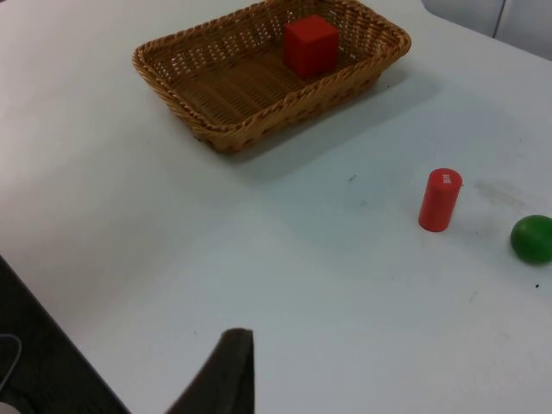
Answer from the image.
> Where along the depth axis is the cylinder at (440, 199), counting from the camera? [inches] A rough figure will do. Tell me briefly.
Depth: 19 inches.
